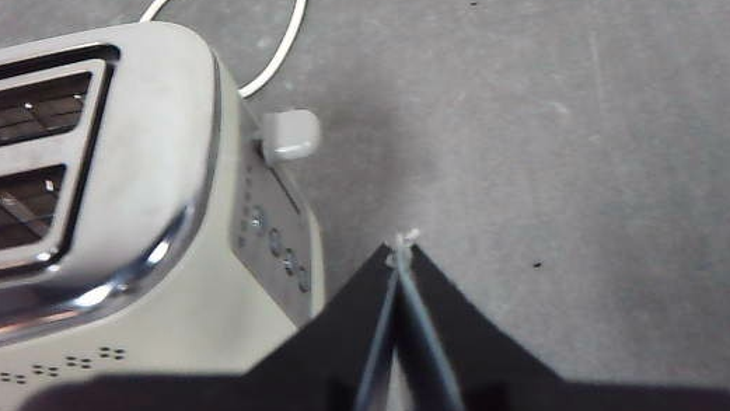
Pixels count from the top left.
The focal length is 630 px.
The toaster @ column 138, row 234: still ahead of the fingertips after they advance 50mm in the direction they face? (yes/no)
Yes
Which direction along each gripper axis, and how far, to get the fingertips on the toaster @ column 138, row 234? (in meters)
You'd move 0.10m to the left, 0.05m down and 0.09m forward.
